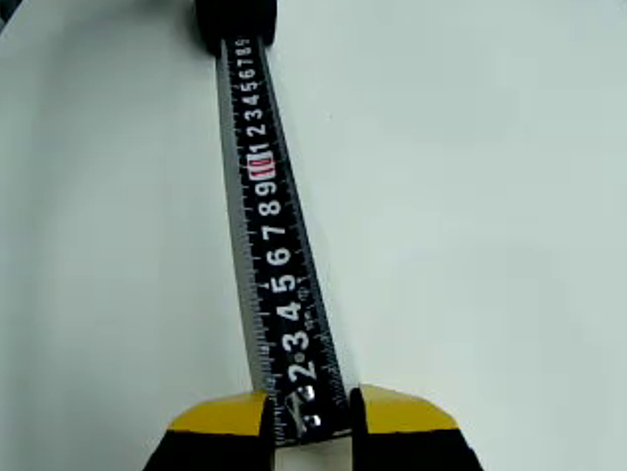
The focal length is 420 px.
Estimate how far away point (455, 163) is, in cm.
17.8
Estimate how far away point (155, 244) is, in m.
0.157
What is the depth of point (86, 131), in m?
0.194
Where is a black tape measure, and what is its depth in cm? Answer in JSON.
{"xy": [281, 303], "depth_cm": 13.6}
